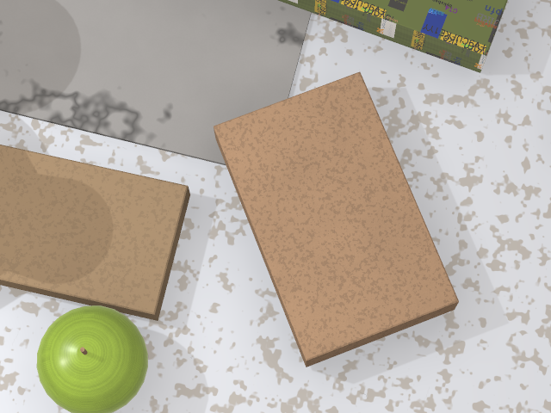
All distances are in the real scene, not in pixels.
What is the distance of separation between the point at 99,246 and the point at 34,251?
0.125 ft

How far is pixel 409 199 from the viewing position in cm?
81.0

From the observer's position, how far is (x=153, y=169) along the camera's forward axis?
0.847 meters

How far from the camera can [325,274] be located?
79.9 cm

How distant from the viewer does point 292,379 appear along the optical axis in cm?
81.3

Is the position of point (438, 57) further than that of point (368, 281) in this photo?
Yes

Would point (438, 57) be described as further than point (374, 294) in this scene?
Yes

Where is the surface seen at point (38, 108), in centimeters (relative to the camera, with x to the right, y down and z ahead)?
(-14.5, -6.0, 85.6)

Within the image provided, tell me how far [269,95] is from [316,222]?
95 mm

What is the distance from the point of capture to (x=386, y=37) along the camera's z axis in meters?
0.860

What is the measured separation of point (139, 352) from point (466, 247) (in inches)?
8.05

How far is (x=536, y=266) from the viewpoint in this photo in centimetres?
82.8

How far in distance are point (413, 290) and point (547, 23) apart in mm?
198

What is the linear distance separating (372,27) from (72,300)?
245 mm

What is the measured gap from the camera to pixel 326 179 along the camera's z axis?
2.669 ft

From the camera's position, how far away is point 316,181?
813 millimetres

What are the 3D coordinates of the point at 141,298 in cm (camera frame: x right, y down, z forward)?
(-7.7, 5.3, 80.5)

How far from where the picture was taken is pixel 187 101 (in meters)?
0.855

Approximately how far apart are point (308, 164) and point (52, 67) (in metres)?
0.175

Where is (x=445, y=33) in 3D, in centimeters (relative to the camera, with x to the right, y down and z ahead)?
(10.1, -10.3, 83.1)
